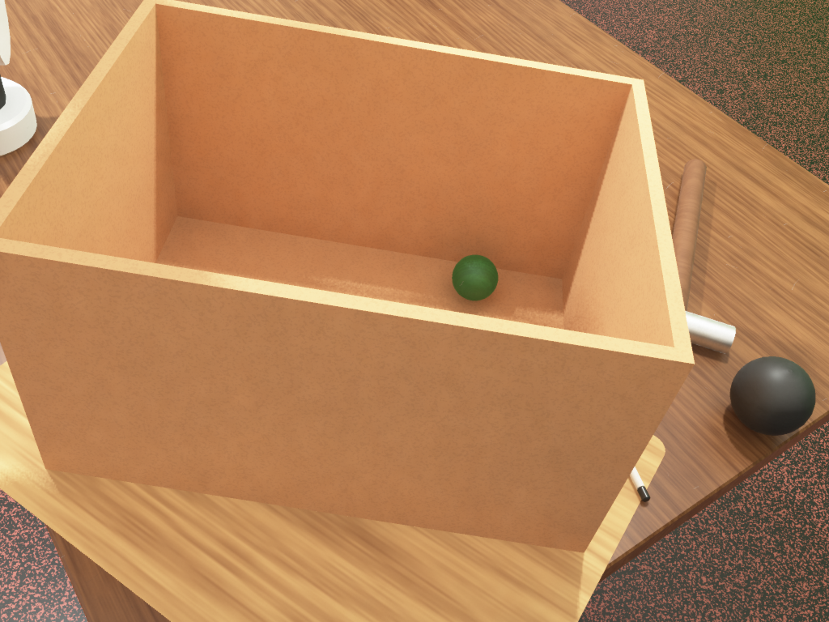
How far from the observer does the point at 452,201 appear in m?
0.754

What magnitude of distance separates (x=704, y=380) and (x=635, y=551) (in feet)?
0.633

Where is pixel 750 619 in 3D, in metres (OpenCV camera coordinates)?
(0.558, 0.513, 1.370)

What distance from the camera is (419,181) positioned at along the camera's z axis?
74.2cm

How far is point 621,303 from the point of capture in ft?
1.909

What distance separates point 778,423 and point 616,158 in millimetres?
253

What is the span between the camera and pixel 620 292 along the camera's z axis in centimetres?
58.9

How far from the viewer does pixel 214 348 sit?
484mm

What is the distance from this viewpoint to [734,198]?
94.6 cm

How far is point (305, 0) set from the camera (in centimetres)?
113.9

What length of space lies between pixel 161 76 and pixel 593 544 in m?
0.510

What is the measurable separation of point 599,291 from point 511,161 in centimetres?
14.6

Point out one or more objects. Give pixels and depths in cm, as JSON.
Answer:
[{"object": "ball", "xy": [772, 395], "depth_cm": 66.8}]

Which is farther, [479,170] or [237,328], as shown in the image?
[479,170]

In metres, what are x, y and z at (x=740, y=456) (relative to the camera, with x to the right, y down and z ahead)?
(0.273, 0.122, 0.692)

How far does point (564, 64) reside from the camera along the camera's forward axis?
3.639ft

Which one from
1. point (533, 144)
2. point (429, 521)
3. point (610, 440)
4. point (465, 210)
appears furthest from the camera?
point (465, 210)

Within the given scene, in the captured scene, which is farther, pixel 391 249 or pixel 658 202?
pixel 391 249
